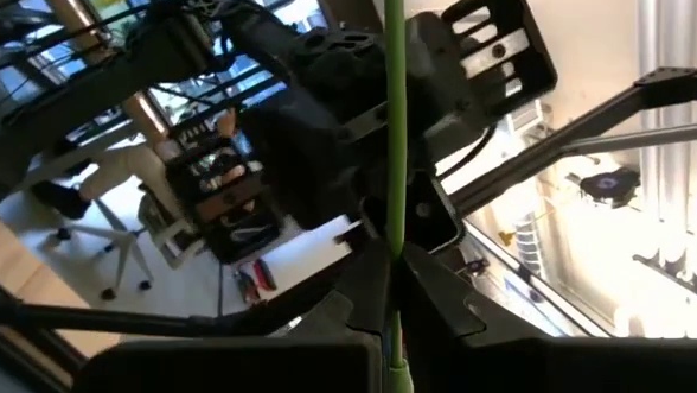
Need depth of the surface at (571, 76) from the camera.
About 2.57 metres.
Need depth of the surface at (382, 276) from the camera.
About 0.08 metres.
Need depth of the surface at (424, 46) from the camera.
About 0.18 metres.
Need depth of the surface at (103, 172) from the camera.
About 2.00 metres.
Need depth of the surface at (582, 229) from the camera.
About 3.01 metres.
